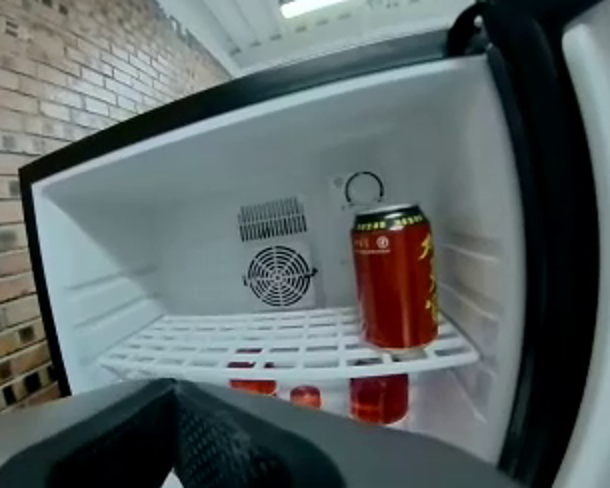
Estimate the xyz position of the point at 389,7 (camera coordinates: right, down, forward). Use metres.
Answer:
(0.890, -2.020, 2.378)

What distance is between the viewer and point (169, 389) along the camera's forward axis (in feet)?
0.292

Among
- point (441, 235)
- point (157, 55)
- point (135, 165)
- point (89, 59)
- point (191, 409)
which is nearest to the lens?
point (191, 409)

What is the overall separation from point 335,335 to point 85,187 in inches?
11.22

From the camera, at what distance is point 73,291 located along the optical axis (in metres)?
0.238

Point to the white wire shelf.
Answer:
(247, 347)

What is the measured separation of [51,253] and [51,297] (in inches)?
1.73

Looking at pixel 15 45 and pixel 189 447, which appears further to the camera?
pixel 15 45

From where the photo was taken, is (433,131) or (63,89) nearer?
(433,131)

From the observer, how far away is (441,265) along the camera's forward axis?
12.05 inches

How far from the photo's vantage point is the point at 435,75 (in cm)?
18.1

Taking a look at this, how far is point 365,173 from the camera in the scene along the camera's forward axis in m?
0.380

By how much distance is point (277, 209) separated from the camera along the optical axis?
0.394 meters

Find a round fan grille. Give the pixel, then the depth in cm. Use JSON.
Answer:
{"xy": [281, 275], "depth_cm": 38.9}

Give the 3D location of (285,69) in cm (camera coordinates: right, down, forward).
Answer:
(-0.7, -10.9, 17.8)

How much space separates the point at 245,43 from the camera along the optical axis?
2441 mm

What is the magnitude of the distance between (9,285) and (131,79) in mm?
910

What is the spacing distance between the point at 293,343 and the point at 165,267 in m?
0.229

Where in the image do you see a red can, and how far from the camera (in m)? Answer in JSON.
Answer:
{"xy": [395, 279], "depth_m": 0.241}

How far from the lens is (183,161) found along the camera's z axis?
0.239 metres
